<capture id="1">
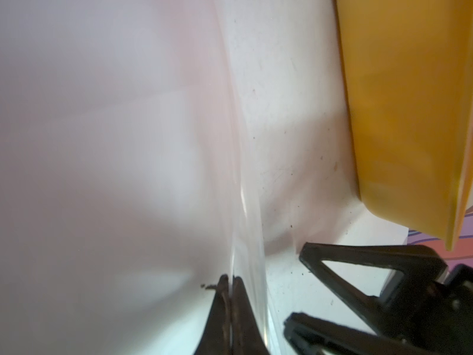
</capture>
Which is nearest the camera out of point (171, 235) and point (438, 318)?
Pretty sure it's point (171, 235).
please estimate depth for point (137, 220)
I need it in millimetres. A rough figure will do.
Depth: 74 mm.
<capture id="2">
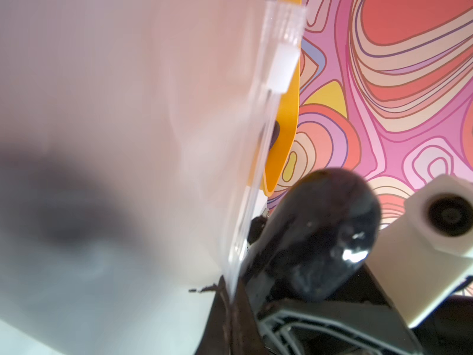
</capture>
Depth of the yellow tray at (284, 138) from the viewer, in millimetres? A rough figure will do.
445 mm or so.
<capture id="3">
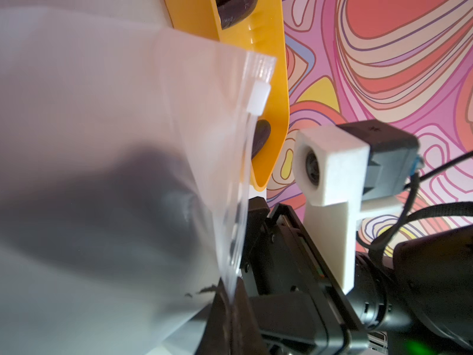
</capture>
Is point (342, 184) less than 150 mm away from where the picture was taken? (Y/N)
Y
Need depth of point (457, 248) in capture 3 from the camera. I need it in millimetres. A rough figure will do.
Roughly 130 mm from the viewpoint.
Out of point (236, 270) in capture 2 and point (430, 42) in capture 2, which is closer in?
Point (236, 270) in capture 2, by the look of it.
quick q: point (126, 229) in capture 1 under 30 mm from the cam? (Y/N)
N
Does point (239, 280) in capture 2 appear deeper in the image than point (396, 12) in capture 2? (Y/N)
N
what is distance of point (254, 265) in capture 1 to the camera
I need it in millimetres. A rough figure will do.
Close to 124 mm.
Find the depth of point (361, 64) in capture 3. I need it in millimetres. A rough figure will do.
That's 491 mm.
